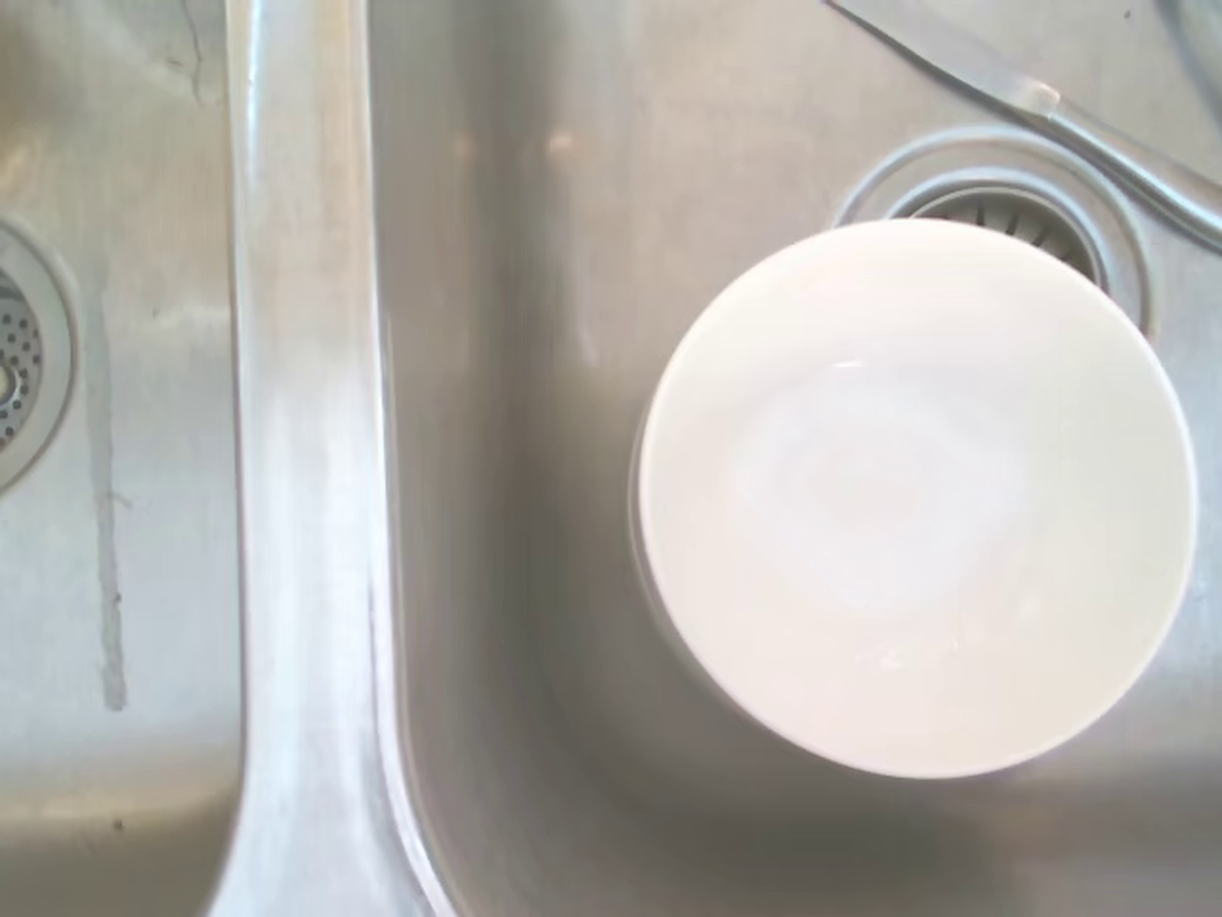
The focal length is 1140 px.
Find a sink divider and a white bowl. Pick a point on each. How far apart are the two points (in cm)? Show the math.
Sink divider: at (308, 461), depth ≈ 22.0 cm
White bowl: at (917, 497), depth ≈ 33.4 cm
Offset in the image plane ≈ 14.6 cm
Depth offset = 33.4 - 22.0 = 11.4 cm
Distance = √(offset in the image plane² + depth offset²) = √(14.6² + 11.4²) = 18.5 cm
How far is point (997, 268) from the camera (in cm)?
32.2
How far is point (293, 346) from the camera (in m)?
0.223
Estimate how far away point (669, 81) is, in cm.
44.7
